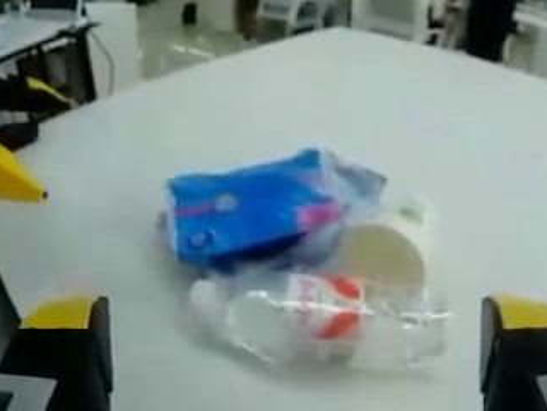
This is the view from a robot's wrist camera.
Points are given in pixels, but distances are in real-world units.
1. The point at (301, 302) to the point at (419, 396), how far?
110 millimeters
2. Need the closer of the point at (373, 38) and the point at (159, 190) to the camera.
the point at (159, 190)
3. Which is at less depth: the point at (419, 396) or the point at (375, 35)?
the point at (419, 396)
4. Depth of the point at (301, 302) from the viewer?
222 millimeters
5. So how far away from us is the point at (120, 29) in this picture?
1832 millimeters
